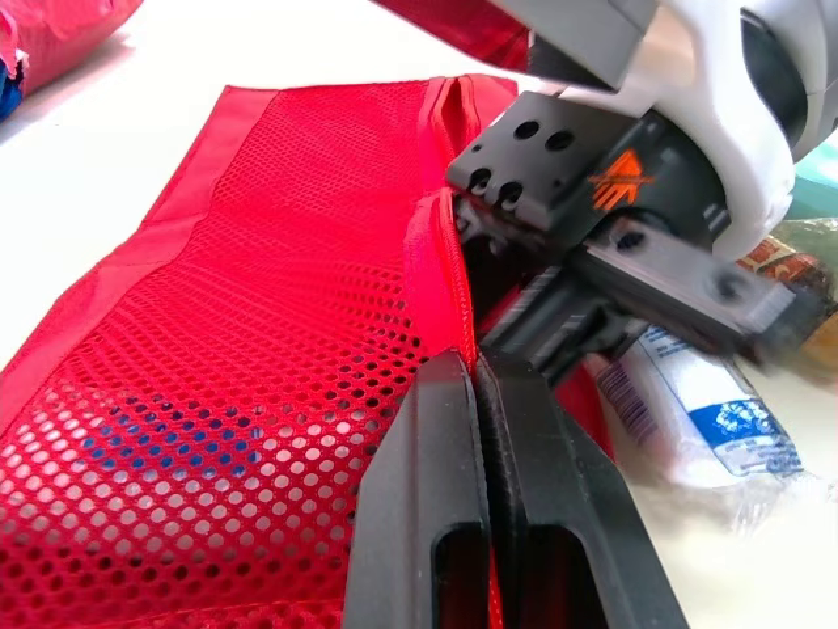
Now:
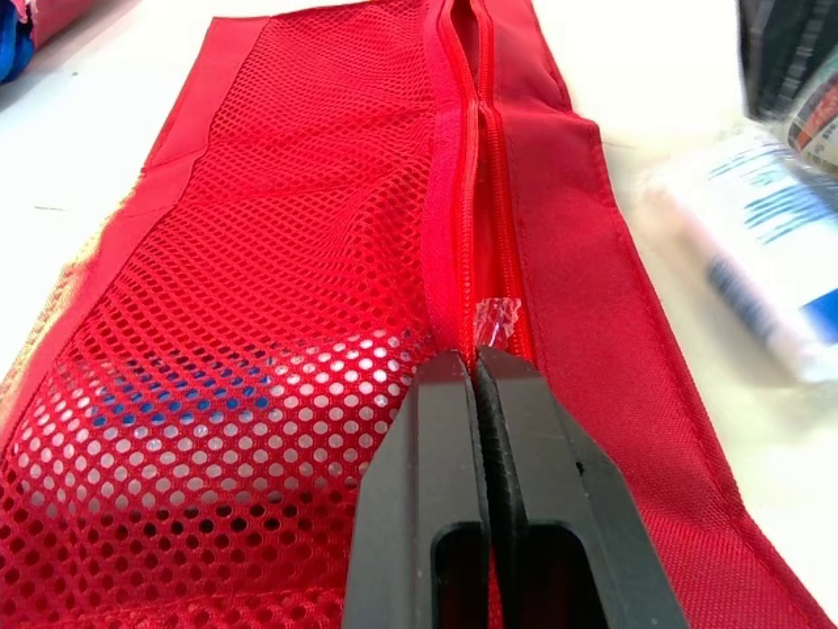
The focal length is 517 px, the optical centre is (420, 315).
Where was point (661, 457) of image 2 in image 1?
hidden
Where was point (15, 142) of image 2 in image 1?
out of view
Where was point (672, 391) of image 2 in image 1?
hidden
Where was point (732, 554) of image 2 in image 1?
out of view
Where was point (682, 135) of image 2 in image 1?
hidden
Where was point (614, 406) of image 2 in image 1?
hidden
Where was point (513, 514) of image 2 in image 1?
on the gripper
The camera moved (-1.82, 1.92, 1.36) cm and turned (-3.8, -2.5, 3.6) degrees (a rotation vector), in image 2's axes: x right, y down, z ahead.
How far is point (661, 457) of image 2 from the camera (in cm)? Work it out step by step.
Match in image 1: hidden, so can't triangulate
Estimated depth ≈ 10.3 cm
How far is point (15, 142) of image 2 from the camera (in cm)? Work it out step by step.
Match in image 1: out of view, so can't triangulate
Estimated depth ≈ 22.9 cm
